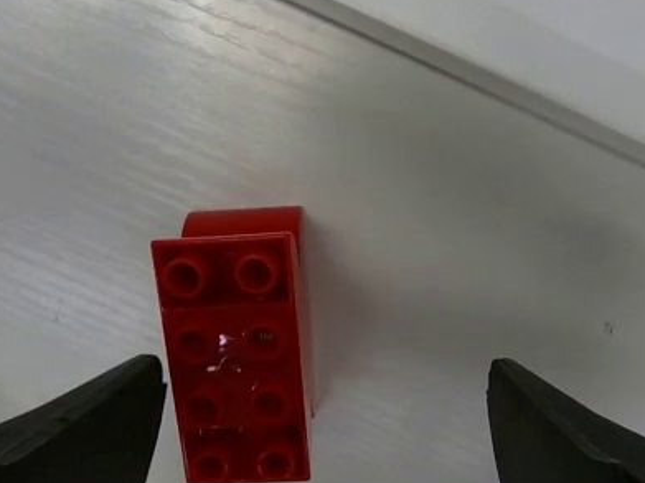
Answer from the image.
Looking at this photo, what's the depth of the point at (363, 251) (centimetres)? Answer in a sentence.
Measured from the camera, the point at (363, 251) is 18.1 cm away.
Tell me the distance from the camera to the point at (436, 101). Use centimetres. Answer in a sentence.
Relative to the camera, the point at (436, 101) sits at a depth of 17.1 cm.
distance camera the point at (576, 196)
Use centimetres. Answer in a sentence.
Measured from the camera, the point at (576, 196) is 17.5 cm away.
